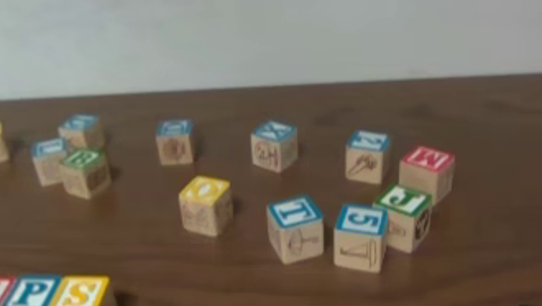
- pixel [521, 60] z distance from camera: 60.4 centimetres.
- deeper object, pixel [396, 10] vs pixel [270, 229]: Pixel [396, 10].
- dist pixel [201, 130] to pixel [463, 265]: 28.8 centimetres.
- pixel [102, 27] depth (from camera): 60.5 centimetres.
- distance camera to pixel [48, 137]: 55.4 centimetres.
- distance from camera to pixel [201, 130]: 54.2 centimetres.
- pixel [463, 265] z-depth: 35.3 centimetres.
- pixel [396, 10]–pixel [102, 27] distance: 32.7 centimetres.
